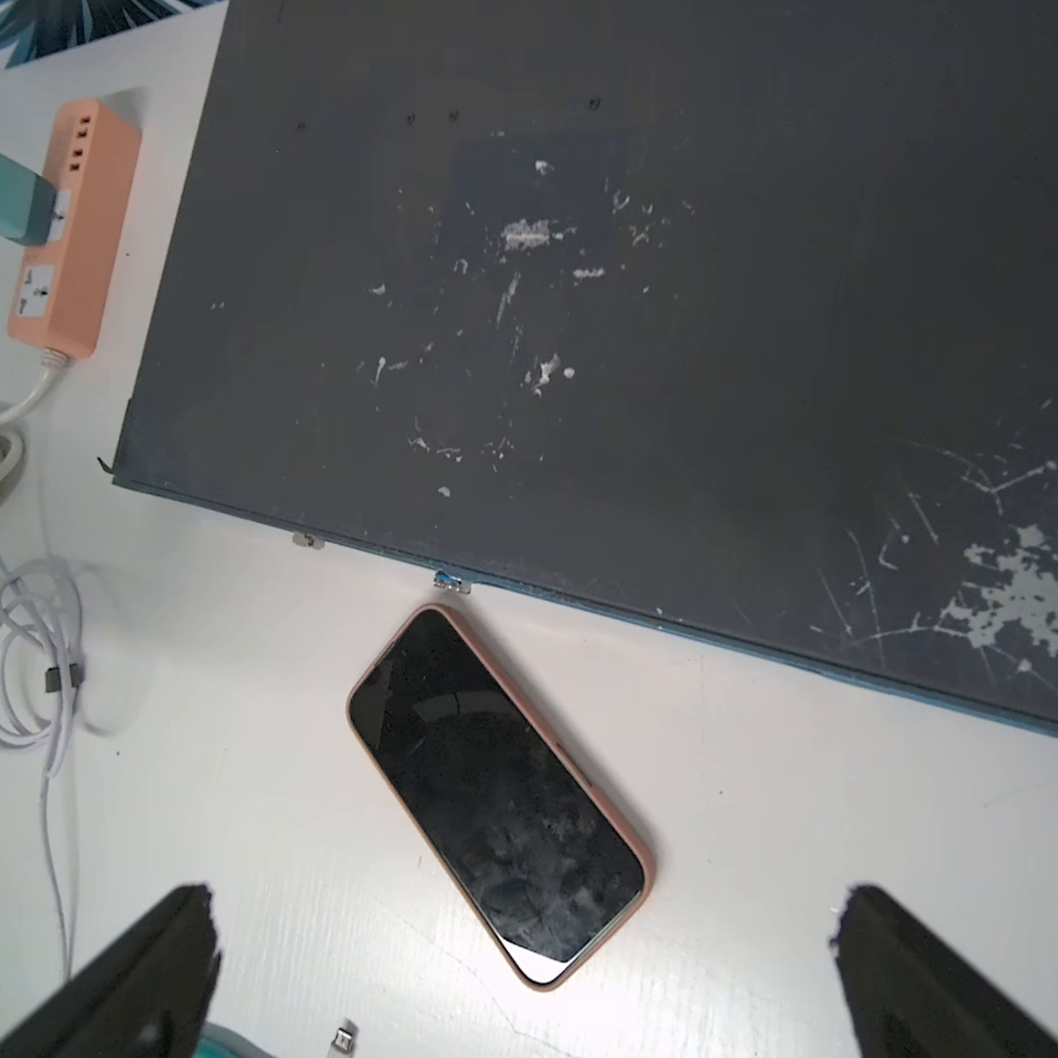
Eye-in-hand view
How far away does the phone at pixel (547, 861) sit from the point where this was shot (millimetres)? 267
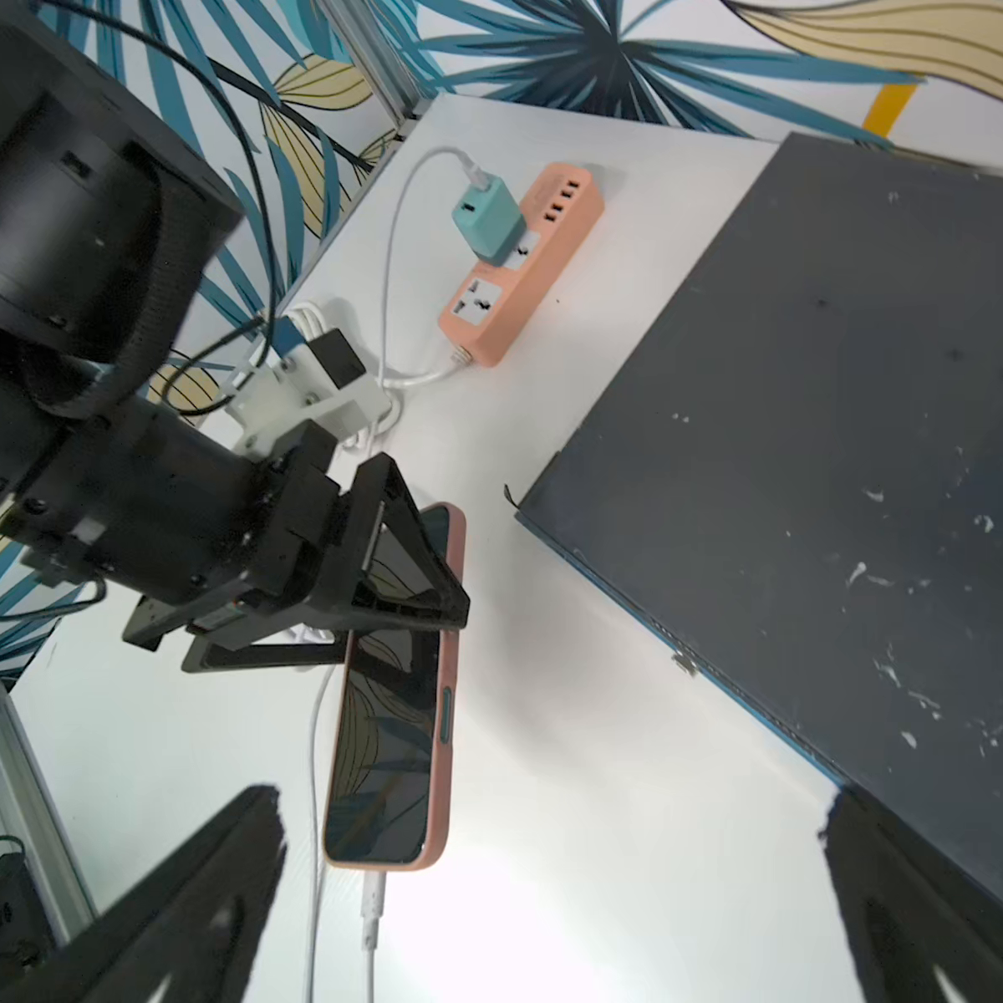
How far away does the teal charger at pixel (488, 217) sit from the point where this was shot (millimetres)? 401
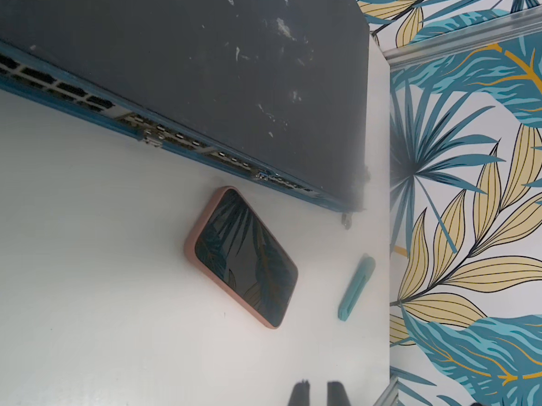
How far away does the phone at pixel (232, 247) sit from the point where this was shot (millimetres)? 282
